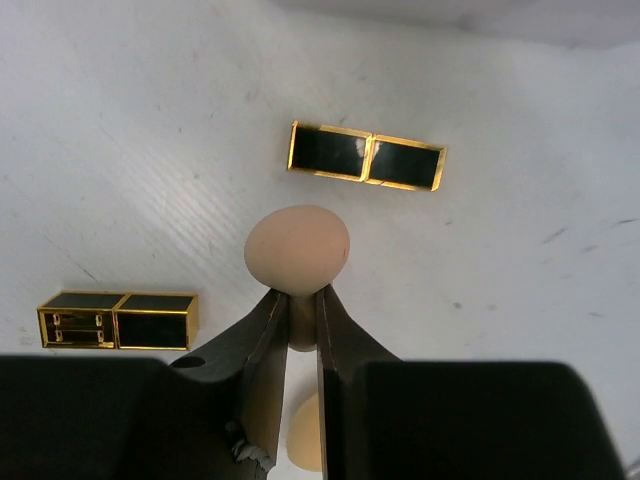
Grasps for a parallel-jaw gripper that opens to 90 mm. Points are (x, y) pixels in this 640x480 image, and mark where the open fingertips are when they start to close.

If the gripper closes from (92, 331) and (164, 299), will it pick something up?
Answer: No

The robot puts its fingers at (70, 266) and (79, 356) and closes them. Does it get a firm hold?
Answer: Yes

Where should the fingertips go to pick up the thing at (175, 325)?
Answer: [[124, 277], [131, 351]]

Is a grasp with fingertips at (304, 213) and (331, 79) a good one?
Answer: Yes

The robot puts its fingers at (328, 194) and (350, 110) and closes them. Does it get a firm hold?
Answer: Yes

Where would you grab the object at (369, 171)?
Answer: [[353, 200], [369, 110]]

